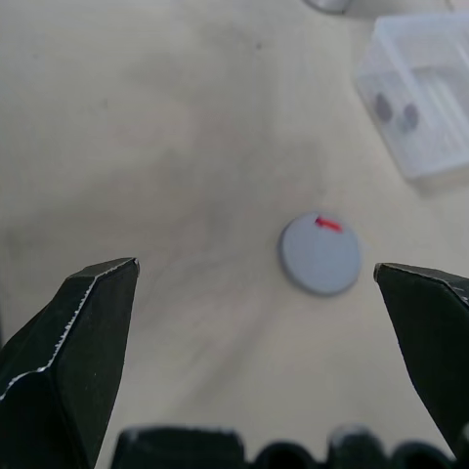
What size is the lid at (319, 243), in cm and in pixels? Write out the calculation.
Physical size ≈ 4.9 cm
Edge pixels: (319, 214), (319, 294)
Apparent size = 294 − 214 = 80 px
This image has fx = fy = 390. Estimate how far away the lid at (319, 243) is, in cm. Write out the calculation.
Distance = focal length × physical size ÷ apparent size = 390 × 4.9 ÷ 80 = 23.9 cm
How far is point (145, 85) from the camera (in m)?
0.234
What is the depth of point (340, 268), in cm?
22.5
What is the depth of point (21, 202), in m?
0.189
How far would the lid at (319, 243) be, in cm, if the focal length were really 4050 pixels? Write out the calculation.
Distance = focal length × physical size ÷ apparent size = 4050 × 4.9 ÷ 80 = 248.1 cm
